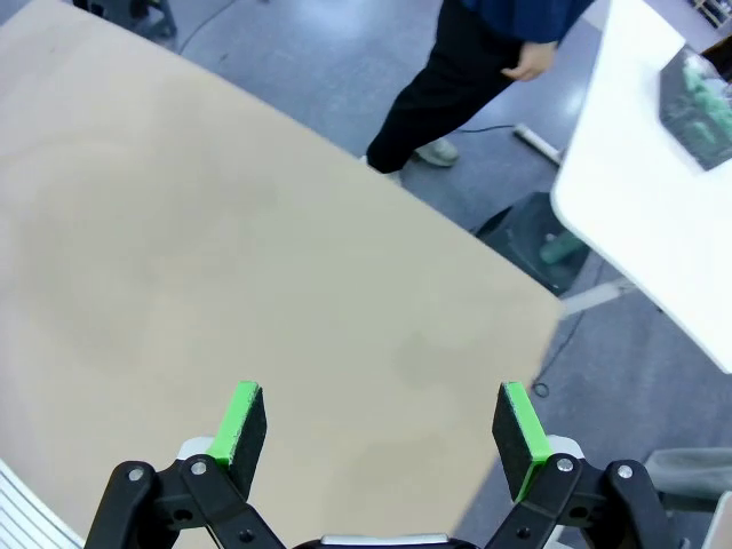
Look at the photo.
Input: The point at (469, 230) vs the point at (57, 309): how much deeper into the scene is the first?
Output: 117.7 centimeters more distance.
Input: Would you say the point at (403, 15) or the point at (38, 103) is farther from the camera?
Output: The point at (403, 15) is farther.
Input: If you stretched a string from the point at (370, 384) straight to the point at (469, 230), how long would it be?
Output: roughly 123.1 centimeters
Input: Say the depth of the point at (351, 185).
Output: Its depth is about 52.2 centimeters.
